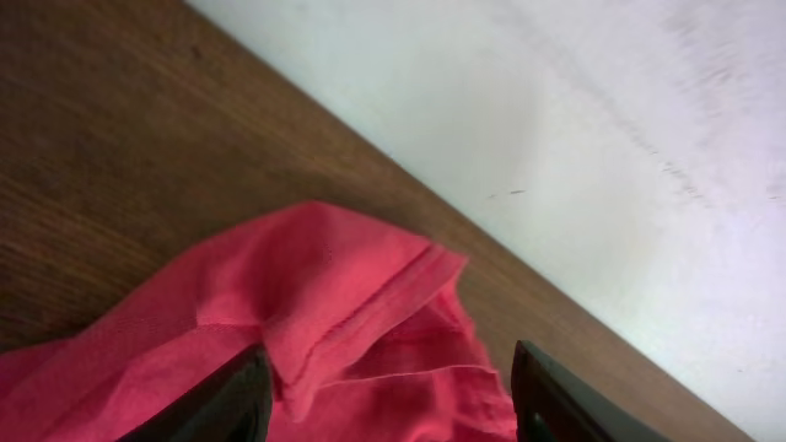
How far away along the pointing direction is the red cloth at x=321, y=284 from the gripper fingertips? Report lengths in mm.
33mm.
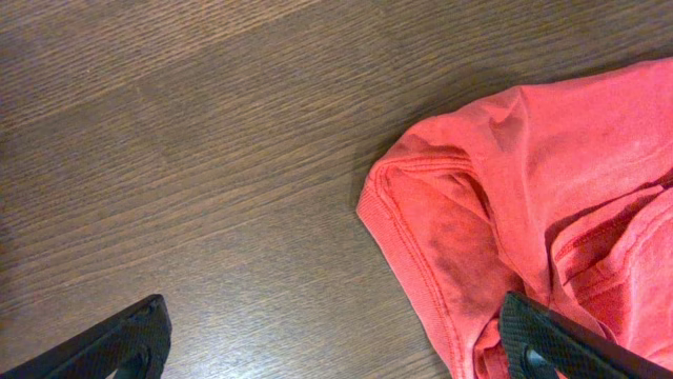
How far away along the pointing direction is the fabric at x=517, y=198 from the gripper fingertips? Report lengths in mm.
97mm.
